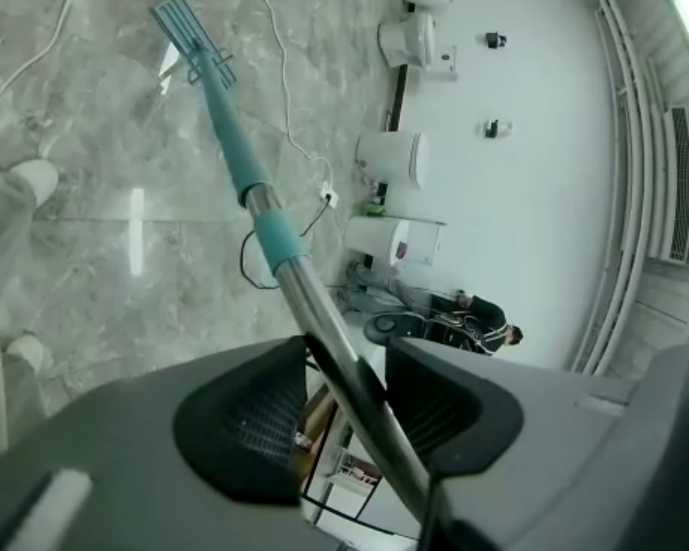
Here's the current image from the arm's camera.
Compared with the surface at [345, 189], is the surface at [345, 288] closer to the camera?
no

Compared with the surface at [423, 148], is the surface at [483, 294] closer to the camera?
no

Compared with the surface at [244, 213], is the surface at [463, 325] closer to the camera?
no

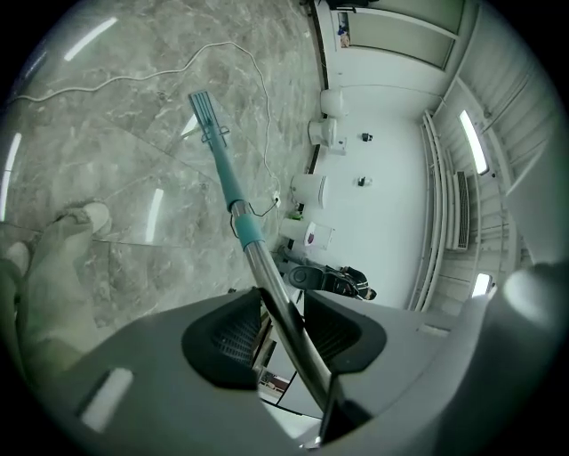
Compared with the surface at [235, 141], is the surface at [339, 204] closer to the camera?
no

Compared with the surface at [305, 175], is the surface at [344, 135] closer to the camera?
no

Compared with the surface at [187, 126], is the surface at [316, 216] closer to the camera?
no

